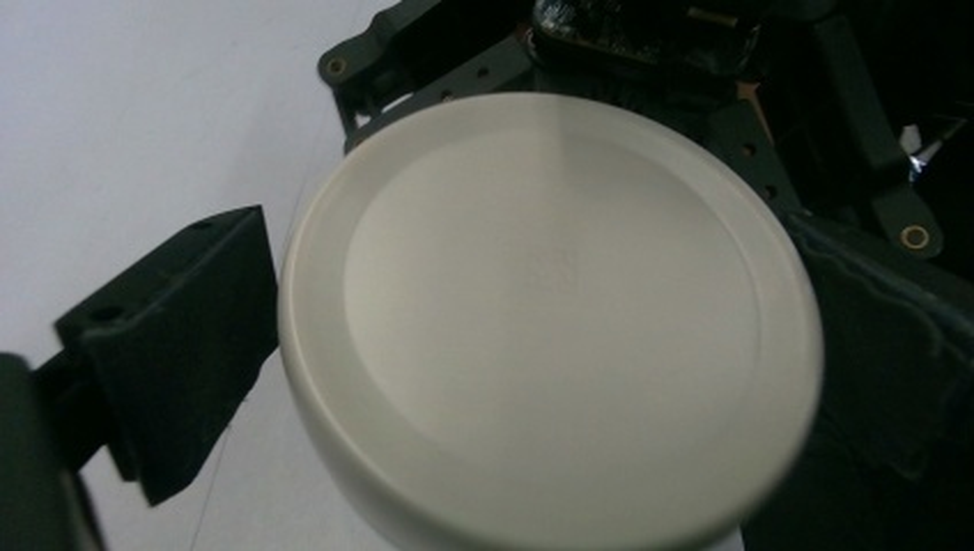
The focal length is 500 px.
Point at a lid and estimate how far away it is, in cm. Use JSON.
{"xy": [552, 340], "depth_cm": 7.6}
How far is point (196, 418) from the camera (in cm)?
7.1
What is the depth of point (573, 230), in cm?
8.3
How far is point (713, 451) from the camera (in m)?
0.07
